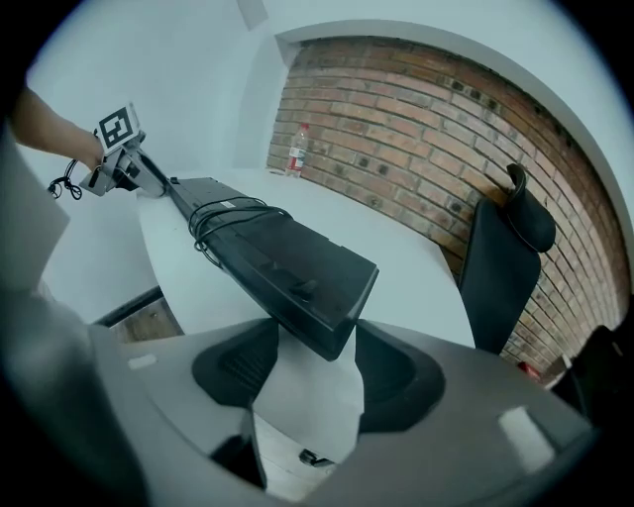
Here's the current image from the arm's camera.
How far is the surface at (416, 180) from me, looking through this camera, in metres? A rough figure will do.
0.43
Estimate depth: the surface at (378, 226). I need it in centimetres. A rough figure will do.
39
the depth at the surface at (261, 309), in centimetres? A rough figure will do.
11
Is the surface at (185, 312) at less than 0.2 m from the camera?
Yes
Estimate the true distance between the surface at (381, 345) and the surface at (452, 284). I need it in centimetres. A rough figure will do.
32
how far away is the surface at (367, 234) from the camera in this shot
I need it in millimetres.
323
